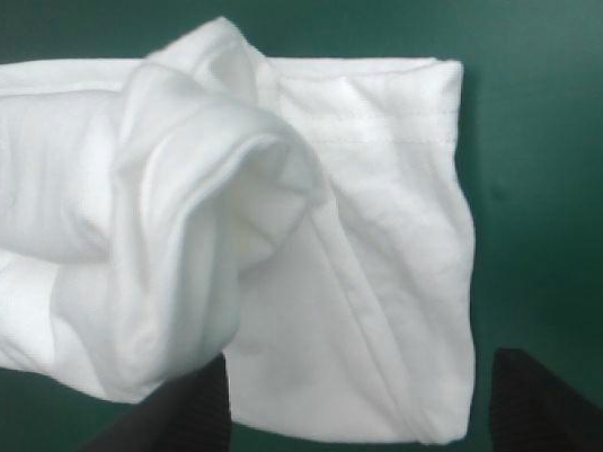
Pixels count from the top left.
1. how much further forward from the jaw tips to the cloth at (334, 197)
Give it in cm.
5.5
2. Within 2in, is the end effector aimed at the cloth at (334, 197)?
Yes
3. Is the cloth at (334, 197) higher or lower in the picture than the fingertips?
Higher
